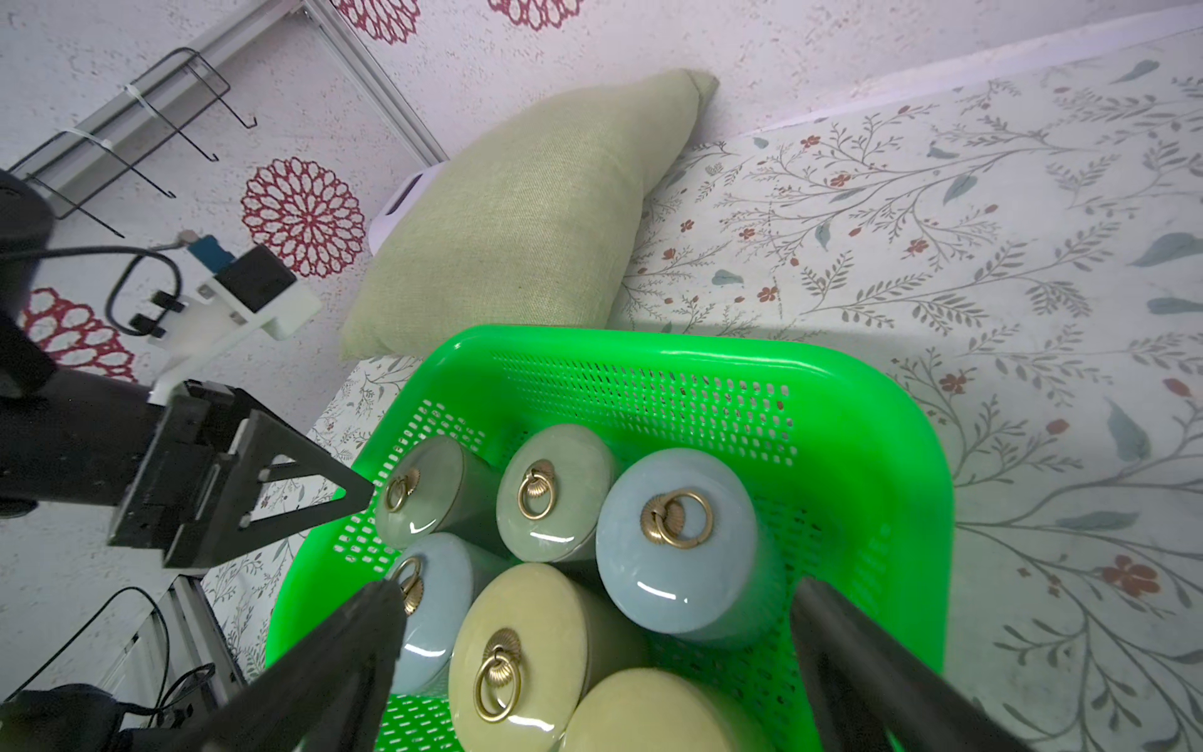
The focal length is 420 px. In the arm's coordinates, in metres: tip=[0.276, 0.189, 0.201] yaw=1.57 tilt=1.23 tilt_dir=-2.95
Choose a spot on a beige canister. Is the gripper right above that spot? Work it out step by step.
Beige canister: pixel (649, 711)
Spot straight below the gripper: (772, 699)
Error right in the image ~ -0.030 m
Error up in the image ~ -0.010 m
Image right, in the arm's axes = (cos(yaw), sin(yaw)) = (cos(1.57), sin(1.57)) = (0.001, 1.000)
Image up, in the arm's axes = (-sin(yaw), cos(yaw)) = (-1.000, 0.001)
Move = error right * image right + error up * image up = -0.030 * (0.001, 1.000) + (-0.010) * (-1.000, 0.001) = (0.010, -0.030) m
Goal = tip + move = (0.276, 0.189) + (0.010, -0.030) = (0.286, 0.159) m
Distance to move = sqrt(0.010**2 + (-0.030)**2) = 0.032 m
Lined up (within 0.02 m)? 0.032 >= 0.02, so no
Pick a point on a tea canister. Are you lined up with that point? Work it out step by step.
Tea canister: pixel (691, 568)
Spot straight below the gripper: (772, 699)
Error right in the image ~ -0.005 m
Error up in the image ~ 0.035 m
Image right, in the arm's axes = (cos(yaw), sin(yaw)) = (cos(1.57), sin(1.57)) = (0.001, 1.000)
Image up, in the arm's axes = (-sin(yaw), cos(yaw)) = (-1.000, 0.001)
Move = error right * image right + error up * image up = -0.005 * (0.001, 1.000) + 0.035 * (-1.000, 0.001) = (-0.035, -0.005) m
Goal = tip + move = (0.276, 0.189) + (-0.035, -0.005) = (0.241, 0.184) m
Distance to move = sqrt((-0.035)**2 + (-0.005)**2) = 0.035 m
Lined up (within 0.02 m)? 0.035 >= 0.02, so no
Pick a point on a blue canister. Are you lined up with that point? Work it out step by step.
Blue canister: pixel (445, 570)
Spot straight below the gripper: (772, 699)
Error right in the image ~ -0.155 m
Error up in the image ~ 0.056 m
Image right, in the arm's axes = (cos(yaw), sin(yaw)) = (cos(1.57), sin(1.57)) = (0.001, 1.000)
Image up, in the arm's axes = (-sin(yaw), cos(yaw)) = (-1.000, 0.001)
Move = error right * image right + error up * image up = -0.155 * (0.001, 1.000) + 0.056 * (-1.000, 0.001) = (-0.056, -0.155) m
Goal = tip + move = (0.276, 0.189) + (-0.056, -0.155) = (0.220, 0.034) m
Distance to move = sqrt((-0.056)**2 + (-0.155)**2) = 0.165 m
Lined up (within 0.02 m)? 0.165 >= 0.02, so no
